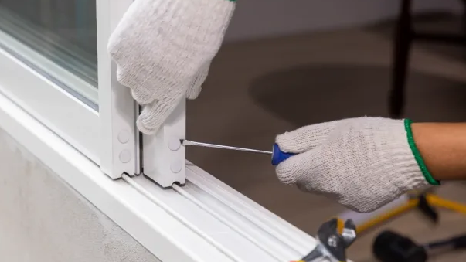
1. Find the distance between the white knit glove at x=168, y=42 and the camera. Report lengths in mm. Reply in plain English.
1106 mm or so.
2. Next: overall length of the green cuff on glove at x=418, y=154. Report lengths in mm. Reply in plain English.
My estimate is 75 mm.
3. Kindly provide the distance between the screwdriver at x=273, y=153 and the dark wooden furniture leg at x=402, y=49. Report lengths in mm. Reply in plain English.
My estimate is 1694 mm.
